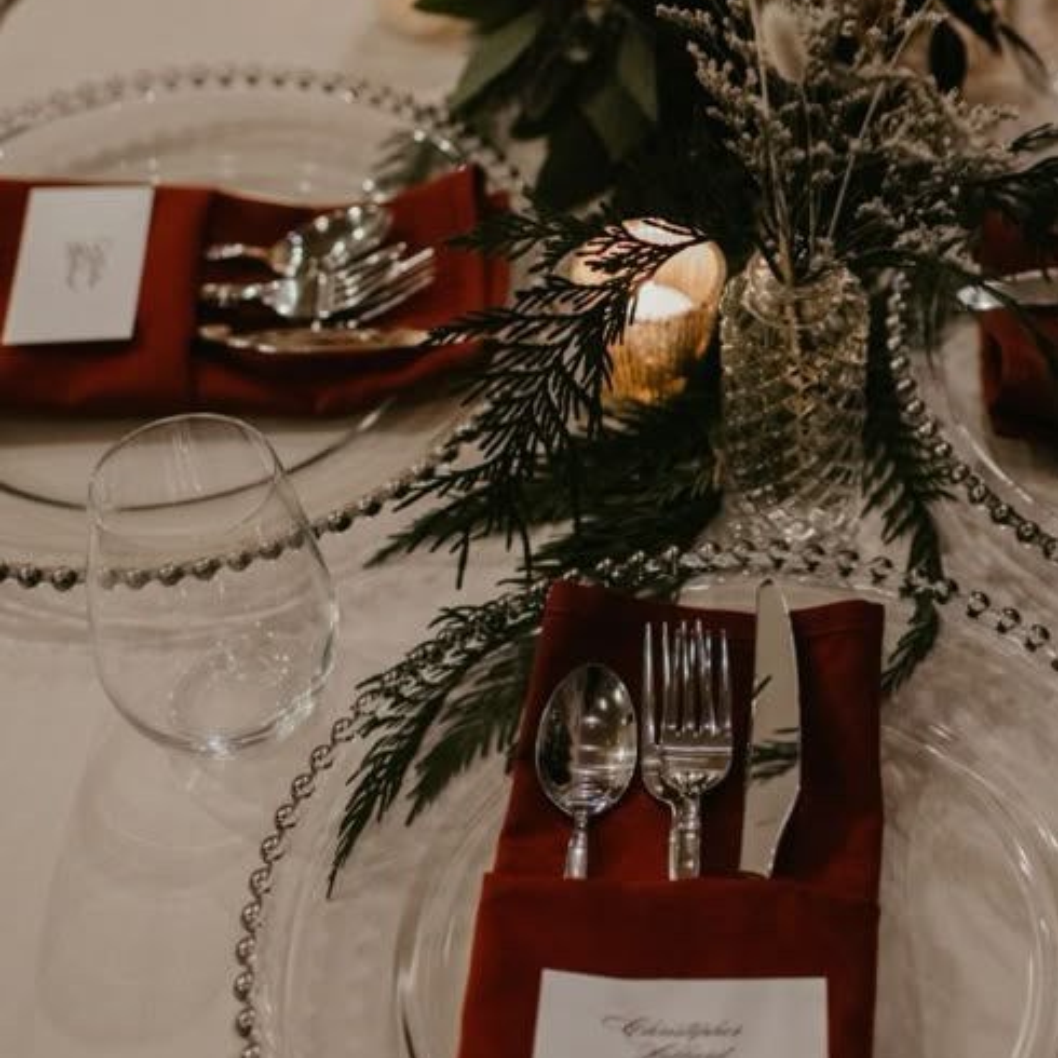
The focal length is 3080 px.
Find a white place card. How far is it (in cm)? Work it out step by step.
Location: (681, 1048)
Endpoints: (534, 1046), (825, 1052)
Size in the image = √((825 − 534)² + (1052 − 1046)²) = 291 px
Physical size ≈ 9.0 cm
Depth = focal length × physical size / size in the image = 3080 × 9.0 / 291 = 95.3 cm
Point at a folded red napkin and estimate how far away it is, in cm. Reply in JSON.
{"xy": [681, 940], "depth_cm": 97.1}
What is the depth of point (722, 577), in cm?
109.2
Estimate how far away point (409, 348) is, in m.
1.161
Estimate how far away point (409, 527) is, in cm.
112.3
